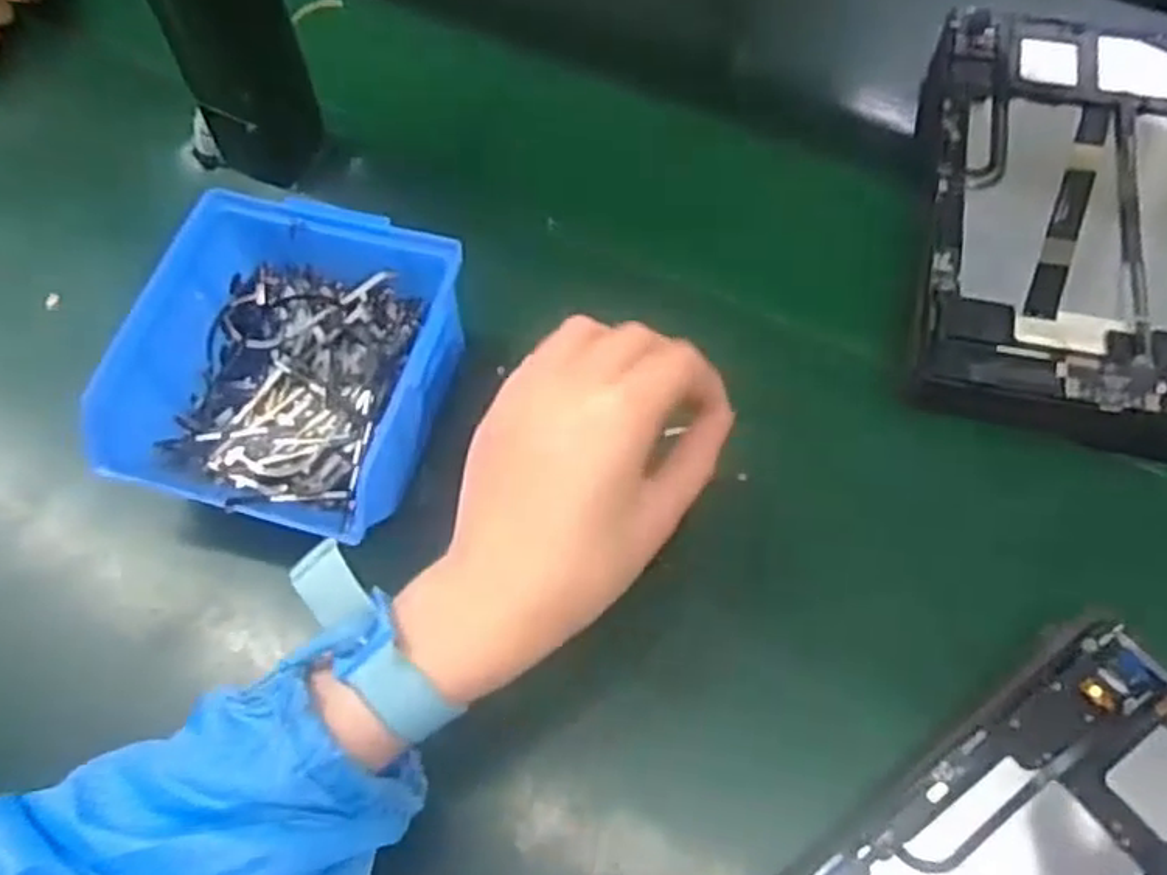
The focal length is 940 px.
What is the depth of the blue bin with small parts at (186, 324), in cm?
41.5
